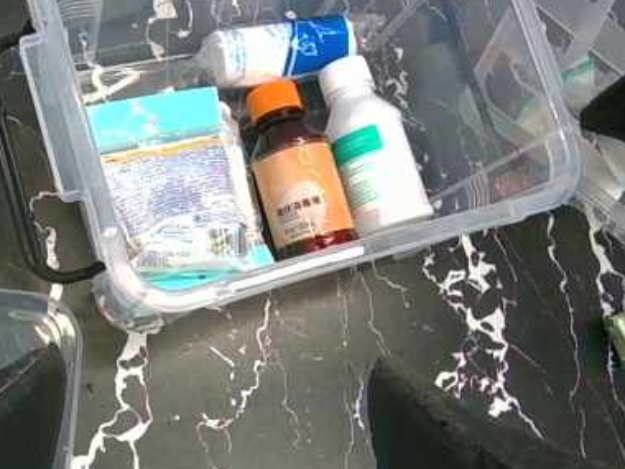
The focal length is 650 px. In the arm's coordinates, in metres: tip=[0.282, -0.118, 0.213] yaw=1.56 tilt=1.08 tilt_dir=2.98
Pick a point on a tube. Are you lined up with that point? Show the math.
Tube: pixel (273, 48)
Where the gripper would land if lowered vertically: (118, 392)
Gap right in the image ≈ 0.075 m
Gap up in the image ≈ 0.187 m
Image right, in the arm's axes = (cos(yaw), sin(yaw)) = (cos(1.56), sin(1.56)) = (0.011, 1.000)
Image up, in the arm's axes = (-sin(yaw), cos(yaw)) = (-1.000, 0.011)
Move = gap right · image right + gap up · image up = 0.075 · (0.011, 1.000) + 0.187 · (-1.000, 0.011) = (-0.186, 0.077) m
New position = tip + move = (0.282, -0.118) + (-0.186, 0.077) = (0.096, -0.041) m
Distance to move = √((-0.186)² + 0.077²) = 0.201 m
Lined up (within 0.02 m)? 0.201 ≥ 0.02, so no
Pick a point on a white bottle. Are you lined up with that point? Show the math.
White bottle: pixel (372, 150)
Where the gripper would land if lowered vertically: (118, 392)
Gap right in the image ≈ 0.127 m
Gap up in the image ≈ 0.128 m
Image right, in the arm's axes = (cos(yaw), sin(yaw)) = (cos(1.56), sin(1.56)) = (0.011, 1.000)
Image up, in the arm's axes = (-sin(yaw), cos(yaw)) = (-1.000, 0.011)
Move = gap right · image right + gap up · image up = 0.127 · (0.011, 1.000) + 0.128 · (-1.000, 0.011) = (-0.127, 0.128) m
New position = tip + move = (0.282, -0.118) + (-0.127, 0.128) = (0.155, 0.010) m
Distance to move = √((-0.127)² + 0.128²) = 0.180 m
Lined up (within 0.02 m)? 0.180 ≥ 0.02, so no
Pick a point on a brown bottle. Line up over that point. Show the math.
Brown bottle: pixel (298, 185)
Where the gripper would land if lowered vertically: (118, 392)
Gap right in the image ≈ 0.084 m
Gap up in the image ≈ 0.106 m
Image right, in the arm's axes = (cos(yaw), sin(yaw)) = (cos(1.56), sin(1.56)) = (0.011, 1.000)
Image up, in the arm's axes = (-sin(yaw), cos(yaw)) = (-1.000, 0.011)
Move = gap right · image right + gap up · image up = 0.084 · (0.011, 1.000) + 0.106 · (-1.000, 0.011) = (-0.105, 0.085) m
New position = tip + move = (0.282, -0.118) + (-0.105, 0.085) = (0.177, -0.033) m
Distance to move = √((-0.105)² + 0.085²) = 0.135 m
Lined up before moving (within 0.02 m)? 0.135 ≥ 0.02, so no
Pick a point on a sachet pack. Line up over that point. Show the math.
Sachet pack: pixel (173, 191)
Where the gripper would land if lowered vertically: (118, 392)
Gap right in the image ≈ 0.019 m
Gap up in the image ≈ 0.096 m
Image right, in the arm's axes = (cos(yaw), sin(yaw)) = (cos(1.56), sin(1.56)) = (0.011, 1.000)
Image up, in the arm's axes = (-sin(yaw), cos(yaw)) = (-1.000, 0.011)
Move = gap right · image right + gap up · image up = 0.019 · (0.011, 1.000) + 0.096 · (-1.000, 0.011) = (-0.096, 0.020) m
New position = tip + move = (0.282, -0.118) + (-0.096, 0.020) = (0.186, -0.098) m
Distance to move = √((-0.096)² + 0.020²) = 0.098 m
Lined up before moving (within 0.02 m)? 0.098 ≥ 0.02, so no
